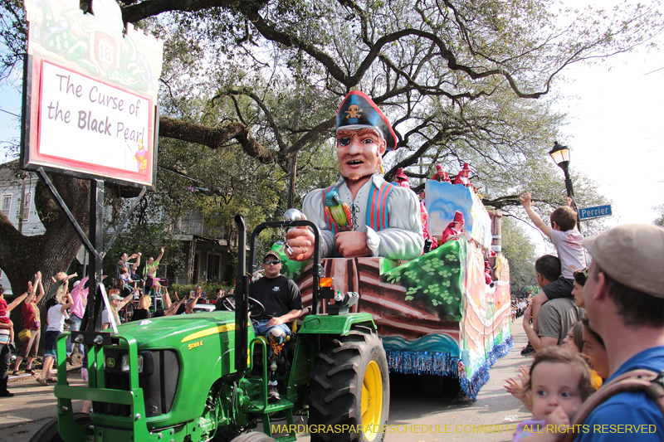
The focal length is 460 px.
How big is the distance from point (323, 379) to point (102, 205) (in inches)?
88.7

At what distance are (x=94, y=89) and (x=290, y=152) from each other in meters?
9.34

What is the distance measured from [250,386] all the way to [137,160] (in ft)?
7.25

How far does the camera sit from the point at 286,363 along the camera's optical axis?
4.08 metres

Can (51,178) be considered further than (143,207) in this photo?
No

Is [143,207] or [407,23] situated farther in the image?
[143,207]

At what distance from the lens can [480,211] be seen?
28.5ft

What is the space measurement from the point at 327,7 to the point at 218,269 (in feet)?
74.5

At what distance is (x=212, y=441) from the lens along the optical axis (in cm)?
380

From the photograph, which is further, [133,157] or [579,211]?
[579,211]

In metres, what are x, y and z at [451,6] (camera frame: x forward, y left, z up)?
(11.67, -3.03, 5.43)

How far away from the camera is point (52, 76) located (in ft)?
11.6

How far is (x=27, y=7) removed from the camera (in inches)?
134

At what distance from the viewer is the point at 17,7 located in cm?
962

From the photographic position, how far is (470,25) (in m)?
12.2

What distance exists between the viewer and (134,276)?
471 inches

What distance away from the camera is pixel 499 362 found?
10.3 metres

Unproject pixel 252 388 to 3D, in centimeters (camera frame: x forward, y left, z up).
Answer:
(379, 65, -137)

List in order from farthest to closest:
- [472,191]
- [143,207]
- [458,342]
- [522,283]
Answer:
[522,283] > [143,207] > [472,191] > [458,342]

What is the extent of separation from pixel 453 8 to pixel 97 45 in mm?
10094

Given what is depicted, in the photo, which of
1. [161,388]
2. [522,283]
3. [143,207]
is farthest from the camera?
[522,283]

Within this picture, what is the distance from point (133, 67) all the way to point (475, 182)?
59.1ft

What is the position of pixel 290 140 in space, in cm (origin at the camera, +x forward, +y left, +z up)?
(1655, 150, 288)
